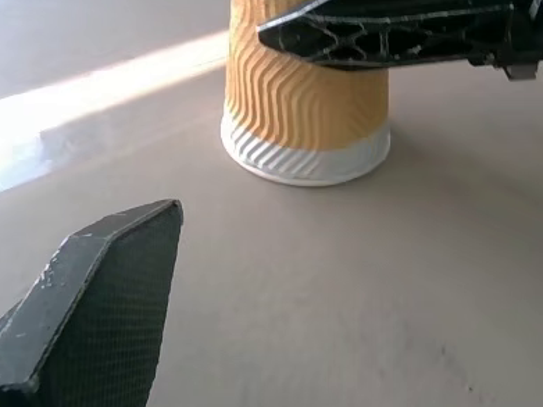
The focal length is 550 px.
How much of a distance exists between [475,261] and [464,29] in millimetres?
89

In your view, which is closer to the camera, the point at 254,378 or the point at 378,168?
the point at 254,378

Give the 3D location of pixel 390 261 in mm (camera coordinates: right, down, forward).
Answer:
(46, 22, 206)

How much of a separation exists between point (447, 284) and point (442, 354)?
0.098 feet

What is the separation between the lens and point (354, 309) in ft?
0.63

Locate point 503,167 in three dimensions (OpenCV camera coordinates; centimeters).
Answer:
(10.8, -1.7, 24.5)

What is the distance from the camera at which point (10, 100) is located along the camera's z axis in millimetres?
275

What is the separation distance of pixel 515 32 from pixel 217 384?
0.471 ft

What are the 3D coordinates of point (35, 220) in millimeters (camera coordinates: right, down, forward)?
(-90, 6, 219)

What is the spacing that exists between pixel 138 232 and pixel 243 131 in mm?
149

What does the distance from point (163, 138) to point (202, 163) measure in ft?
0.09

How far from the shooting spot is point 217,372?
0.17 m

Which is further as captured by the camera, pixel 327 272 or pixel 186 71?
pixel 186 71

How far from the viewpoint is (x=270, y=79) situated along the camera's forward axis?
0.670 feet

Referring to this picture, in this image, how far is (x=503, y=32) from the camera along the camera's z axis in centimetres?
16.5

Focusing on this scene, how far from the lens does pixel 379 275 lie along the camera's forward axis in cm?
20.2

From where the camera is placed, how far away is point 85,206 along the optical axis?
0.23 m

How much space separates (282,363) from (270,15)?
0.12m

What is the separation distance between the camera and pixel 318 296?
0.642 ft

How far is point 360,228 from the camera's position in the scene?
0.716 ft

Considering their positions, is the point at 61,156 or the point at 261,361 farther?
the point at 61,156
